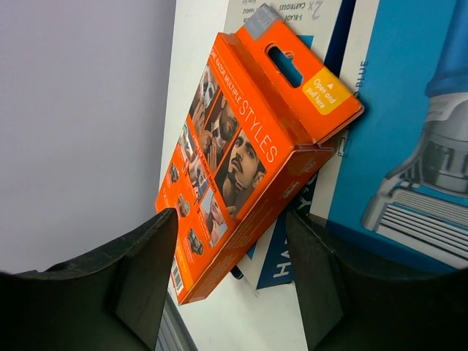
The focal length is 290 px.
Prompt: How far should the hand move laterally to line up with the box @ [390, 194]?
Response: 2.4 inches right

Prompt: gap between jaw tips and the orange pack?
Response: 1.7 inches

